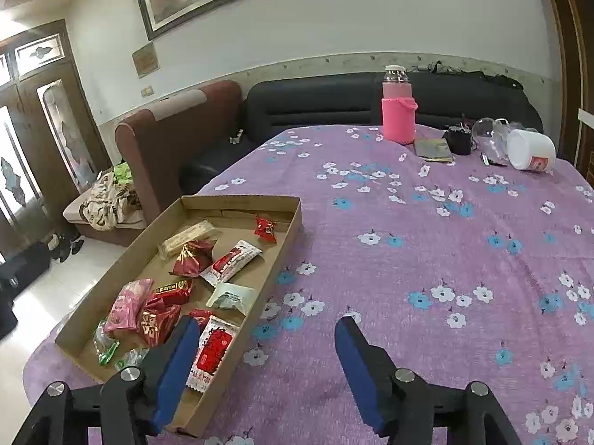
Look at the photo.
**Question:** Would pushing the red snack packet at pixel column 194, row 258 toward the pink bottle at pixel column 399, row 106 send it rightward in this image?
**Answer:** yes

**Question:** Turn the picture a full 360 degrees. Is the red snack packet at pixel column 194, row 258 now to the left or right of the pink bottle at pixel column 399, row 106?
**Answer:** left

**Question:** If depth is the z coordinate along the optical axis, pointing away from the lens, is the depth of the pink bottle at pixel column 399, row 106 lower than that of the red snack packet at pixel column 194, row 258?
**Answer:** no

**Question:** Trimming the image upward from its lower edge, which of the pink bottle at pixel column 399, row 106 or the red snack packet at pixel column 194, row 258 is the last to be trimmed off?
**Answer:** the pink bottle

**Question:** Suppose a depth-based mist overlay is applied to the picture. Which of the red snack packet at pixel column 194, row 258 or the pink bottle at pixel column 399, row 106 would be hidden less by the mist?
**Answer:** the red snack packet

